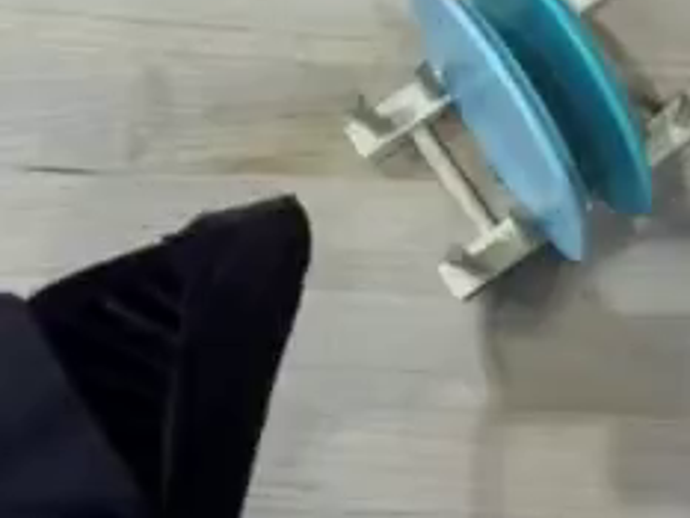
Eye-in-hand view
Distance of pixel column 593, row 232 from camera < 10 inches?
A: Yes
B: No
Answer: B: No
So how far away from us is pixel column 567, row 463 in this picture?
A: 16.8 inches
B: 8.2 inches
Answer: A: 16.8 inches
What is the distance between the camera and pixel column 540, row 504?
A: 16.8 inches
B: 33.6 inches
Answer: A: 16.8 inches
